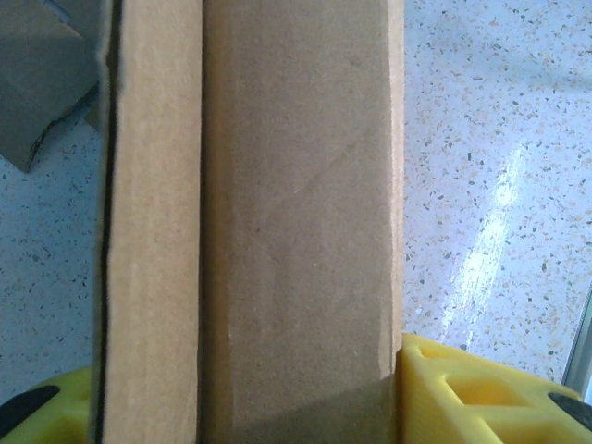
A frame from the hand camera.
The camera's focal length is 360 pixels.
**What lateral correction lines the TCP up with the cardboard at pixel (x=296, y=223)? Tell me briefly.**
Approximately 1 millimeter to the left.

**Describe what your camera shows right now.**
A long folded piece of brown cardboard sits between two yellow gripper fingers above a pale speckled surface, with more cardboard at the upper left.

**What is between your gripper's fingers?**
A folded piece of brown cardboard is between the two yellow fingers.

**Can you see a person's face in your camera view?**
No, there is no face in view.

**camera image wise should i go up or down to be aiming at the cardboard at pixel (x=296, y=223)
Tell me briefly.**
Up, as the camera sees it.

